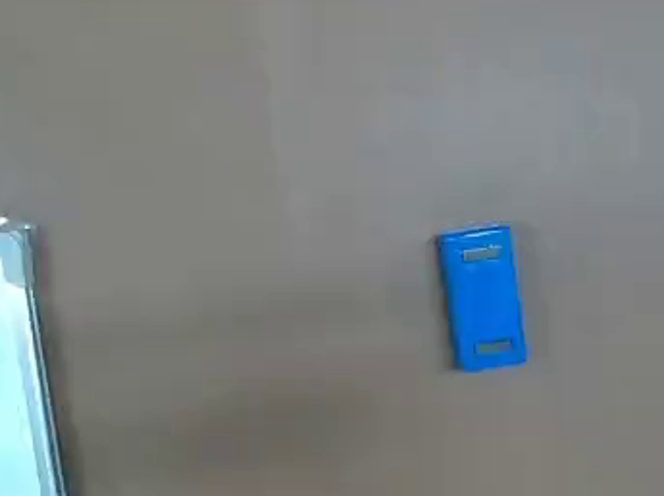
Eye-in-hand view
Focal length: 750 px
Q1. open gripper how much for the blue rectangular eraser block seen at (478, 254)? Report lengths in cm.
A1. Roughly 5.4 cm

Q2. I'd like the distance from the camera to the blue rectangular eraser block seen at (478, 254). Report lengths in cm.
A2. Roughly 56.4 cm

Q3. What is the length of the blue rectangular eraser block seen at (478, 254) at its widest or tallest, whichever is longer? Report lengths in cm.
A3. Roughly 10.9 cm

